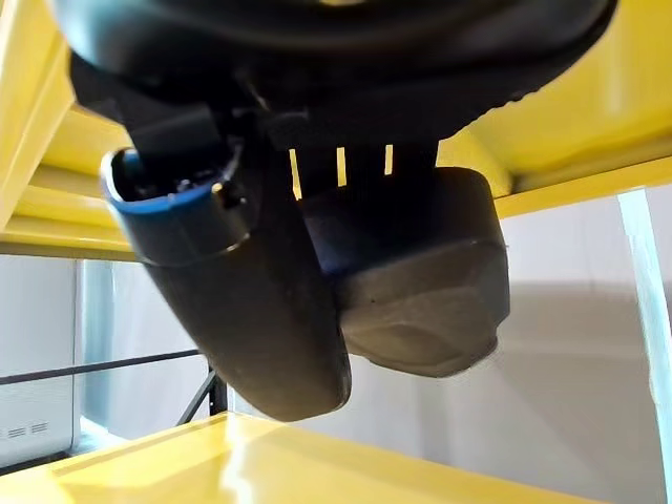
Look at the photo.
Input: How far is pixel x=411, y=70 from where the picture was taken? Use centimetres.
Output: 5.5 cm
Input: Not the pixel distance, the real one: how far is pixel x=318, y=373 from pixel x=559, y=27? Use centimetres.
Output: 8.0 cm
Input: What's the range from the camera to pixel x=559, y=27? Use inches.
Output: 2.0 in
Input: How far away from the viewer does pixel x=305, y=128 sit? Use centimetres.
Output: 6.3 cm
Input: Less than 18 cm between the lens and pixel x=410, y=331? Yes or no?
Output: yes
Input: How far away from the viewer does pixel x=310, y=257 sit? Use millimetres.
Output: 67 mm
